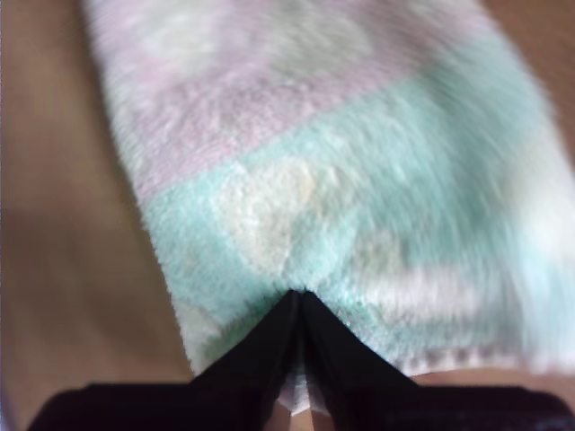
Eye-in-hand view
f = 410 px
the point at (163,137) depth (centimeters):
15.1
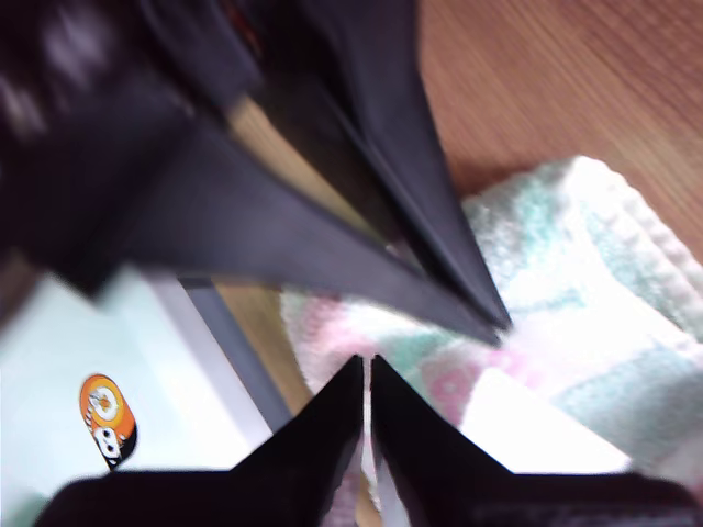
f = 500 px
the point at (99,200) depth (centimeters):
6.6
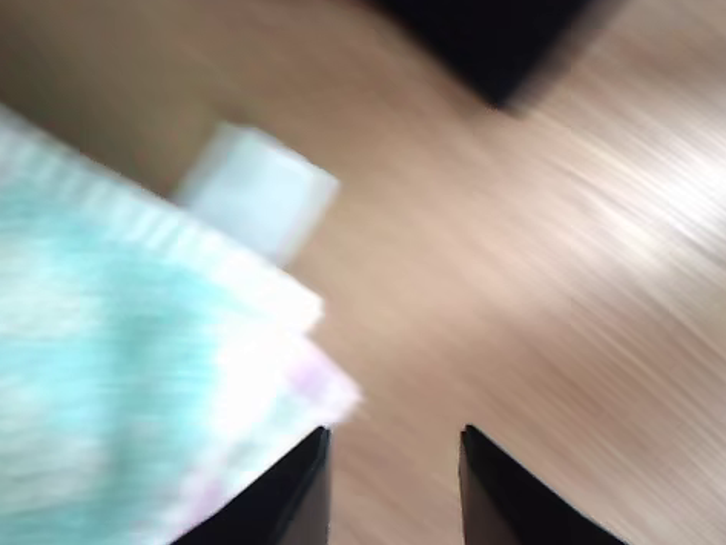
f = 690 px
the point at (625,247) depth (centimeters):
20.2
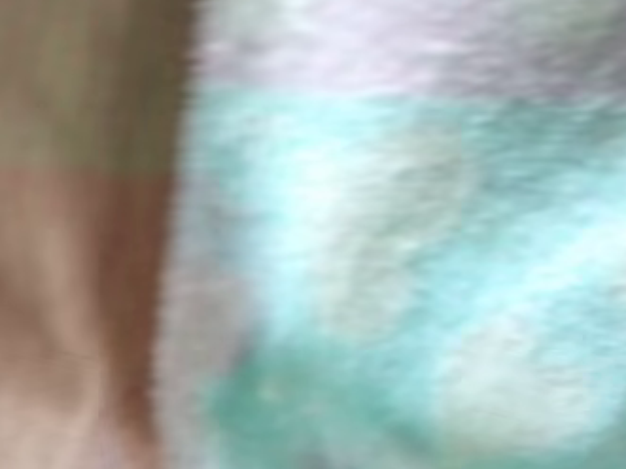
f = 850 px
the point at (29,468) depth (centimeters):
13.4
